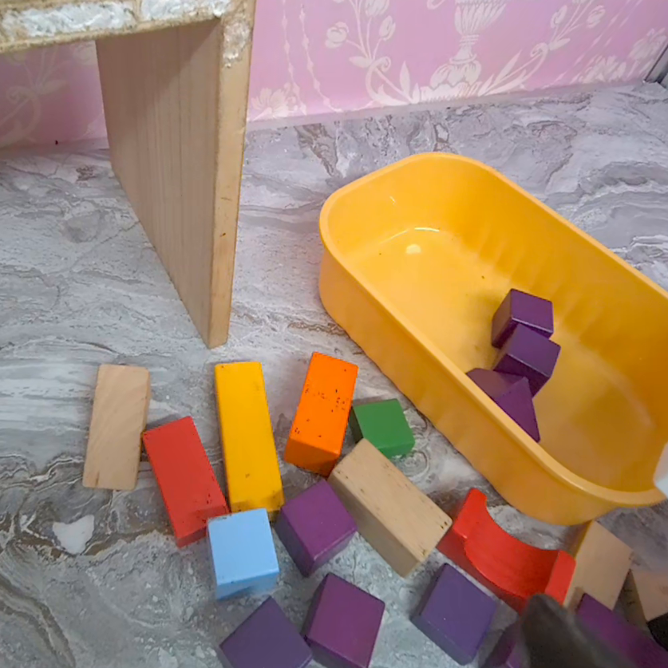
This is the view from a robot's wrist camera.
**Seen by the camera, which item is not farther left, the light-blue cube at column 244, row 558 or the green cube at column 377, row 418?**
The green cube

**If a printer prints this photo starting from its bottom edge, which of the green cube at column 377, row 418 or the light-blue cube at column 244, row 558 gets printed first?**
The light-blue cube

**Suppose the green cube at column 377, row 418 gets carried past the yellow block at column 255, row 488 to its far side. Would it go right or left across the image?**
Left

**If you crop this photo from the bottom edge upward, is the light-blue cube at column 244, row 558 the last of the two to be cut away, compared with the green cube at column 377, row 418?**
No

